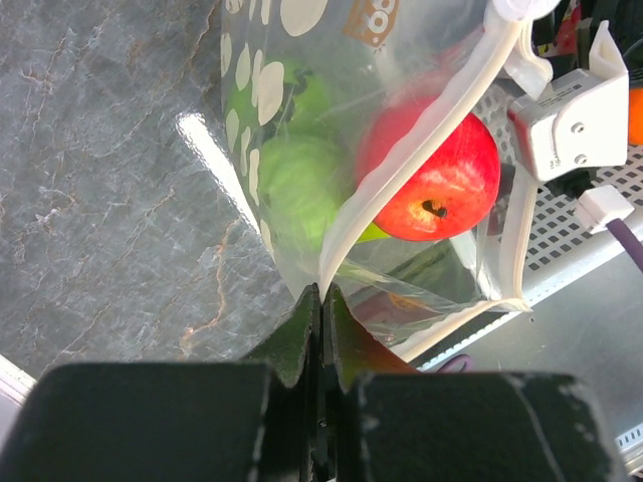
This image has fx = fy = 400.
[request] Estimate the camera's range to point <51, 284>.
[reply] The depth is 13.9 in.
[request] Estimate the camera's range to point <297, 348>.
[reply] The depth is 3.5 in.
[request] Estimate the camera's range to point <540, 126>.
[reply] The depth is 7.2 in.
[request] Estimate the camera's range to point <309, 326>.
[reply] The depth is 4.0 in.
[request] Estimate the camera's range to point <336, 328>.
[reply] The depth is 4.0 in.
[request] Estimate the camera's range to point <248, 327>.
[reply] The depth is 16.2 in.
